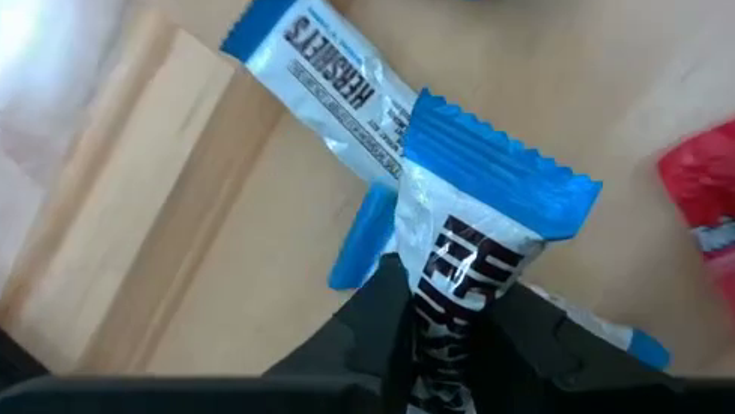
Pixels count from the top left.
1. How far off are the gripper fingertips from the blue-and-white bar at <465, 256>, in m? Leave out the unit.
0.033
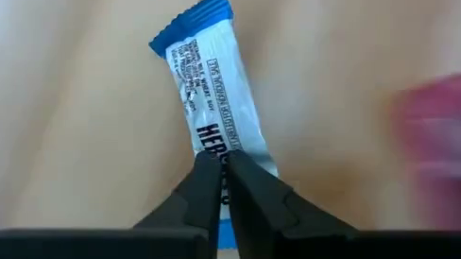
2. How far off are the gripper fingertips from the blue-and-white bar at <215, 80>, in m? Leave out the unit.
0.030
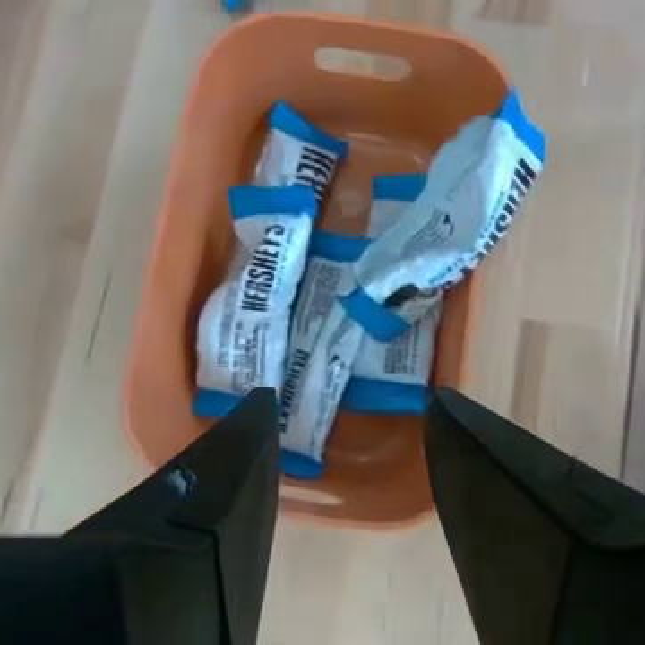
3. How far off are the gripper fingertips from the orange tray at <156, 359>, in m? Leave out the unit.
0.094
